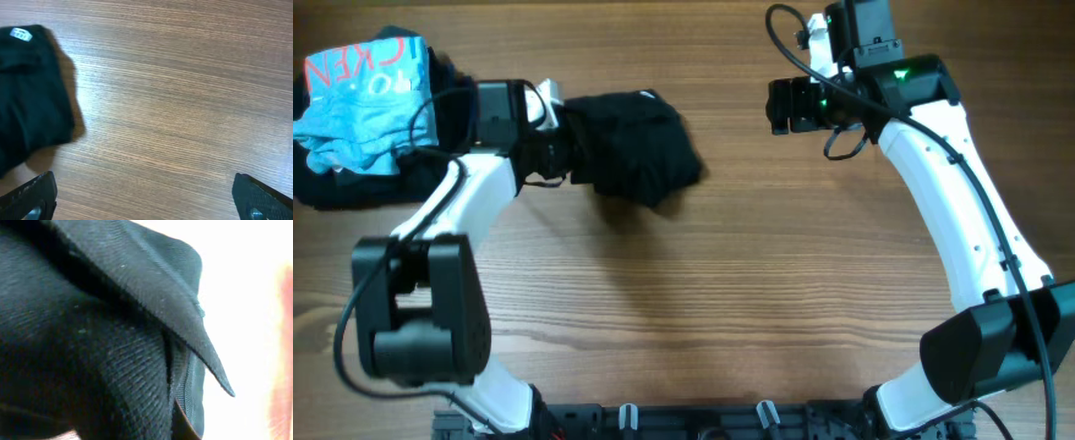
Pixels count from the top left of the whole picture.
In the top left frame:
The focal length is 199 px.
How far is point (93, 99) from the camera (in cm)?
31.2
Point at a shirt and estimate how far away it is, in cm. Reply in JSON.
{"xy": [11, 91], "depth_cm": 27.7}
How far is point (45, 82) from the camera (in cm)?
30.0
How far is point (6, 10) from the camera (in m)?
0.339
